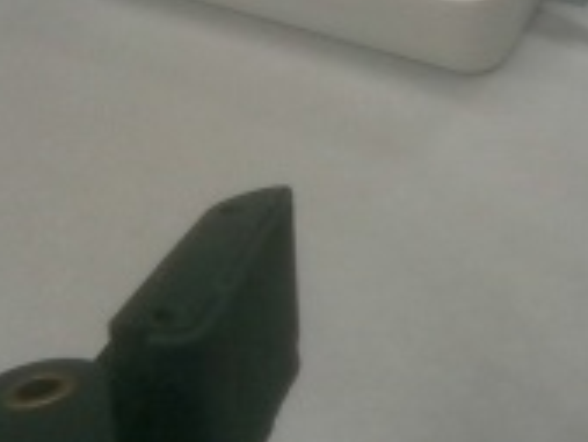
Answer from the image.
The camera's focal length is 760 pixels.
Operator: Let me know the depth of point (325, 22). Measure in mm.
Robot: 239 millimeters
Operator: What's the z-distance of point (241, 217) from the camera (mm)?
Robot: 90 millimeters
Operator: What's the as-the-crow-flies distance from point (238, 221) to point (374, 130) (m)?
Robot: 0.137 meters
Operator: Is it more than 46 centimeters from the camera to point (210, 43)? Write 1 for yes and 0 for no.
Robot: 0
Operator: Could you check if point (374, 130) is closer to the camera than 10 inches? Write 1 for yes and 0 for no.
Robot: 1
